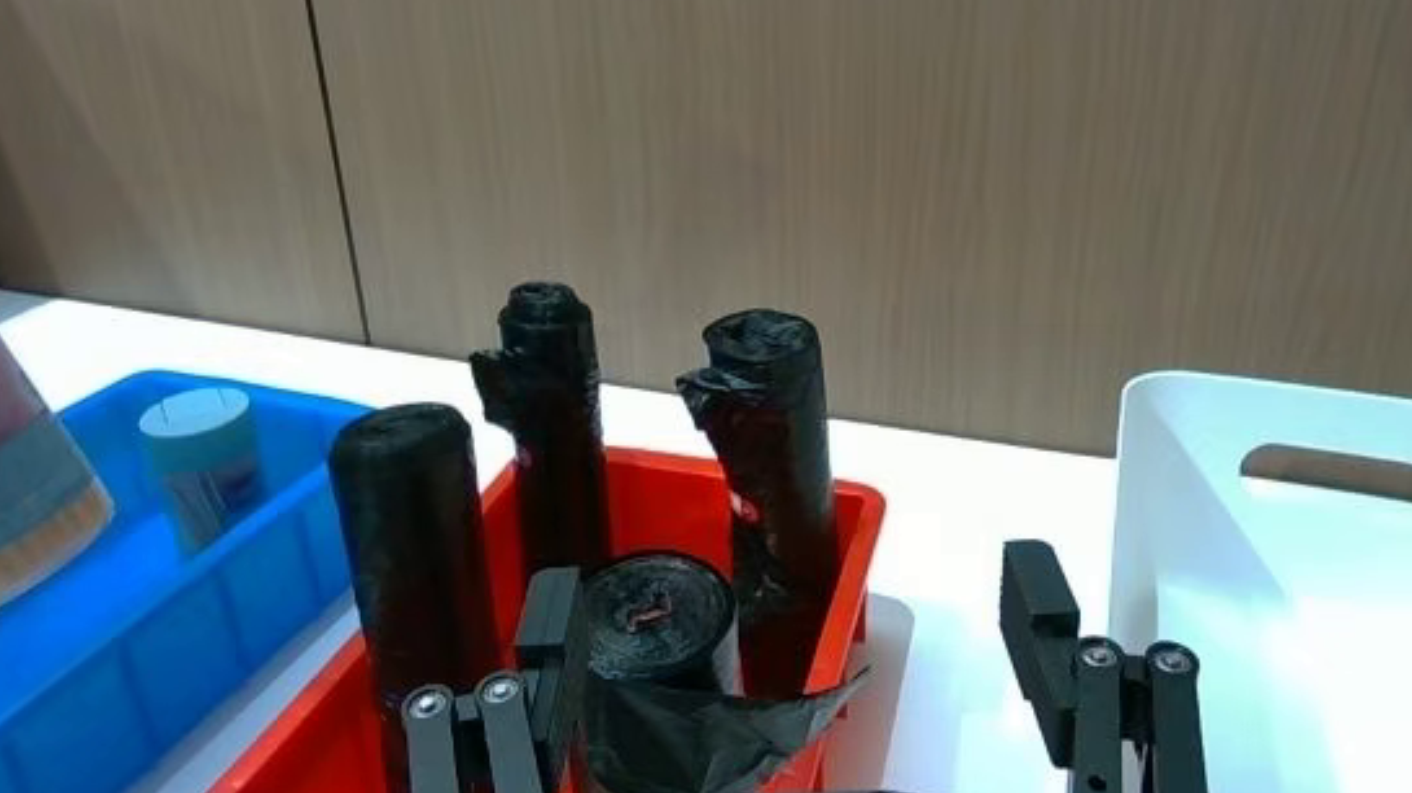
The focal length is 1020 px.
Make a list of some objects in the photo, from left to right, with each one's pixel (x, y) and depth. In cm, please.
black plastic bag roll: [540, 384], 42.7 cm
black plastic bag roll: [760, 400], 38.5 cm

